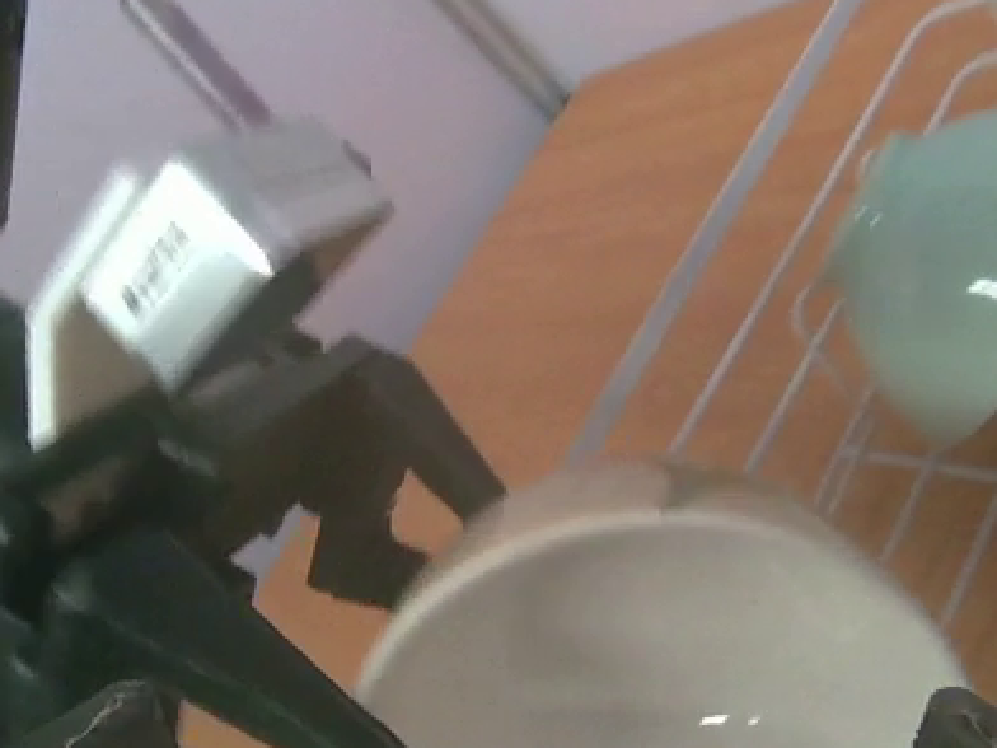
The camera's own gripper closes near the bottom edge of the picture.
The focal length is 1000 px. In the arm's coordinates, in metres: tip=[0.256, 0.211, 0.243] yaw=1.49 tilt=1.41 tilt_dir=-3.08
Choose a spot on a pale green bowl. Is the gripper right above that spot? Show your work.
Pale green bowl: pixel (977, 235)
Spot straight below the gripper: below the image
Error right in the image ≈ 0.057 m
Error up in the image ≈ 0.197 m
Image right, in the arm's axes = (cos(yaw), sin(yaw)) = (cos(1.49), sin(1.49)) = (0.081, 0.997)
Image up, in the arm's axes = (-sin(yaw), cos(yaw)) = (-0.997, 0.081)
Move = error right × image right + error up × image up = 0.057 × (0.081, 0.997) + 0.197 × (-0.997, 0.081) = (-0.192, 0.073) m
Target = tip + move = (0.256, 0.211) + (-0.192, 0.073) = (0.064, 0.284) m
Distance to move = √((-0.192)² + 0.073²) = 0.205 m
Lined up (within 0.02 m)? 0.205 ≥ 0.02, so no
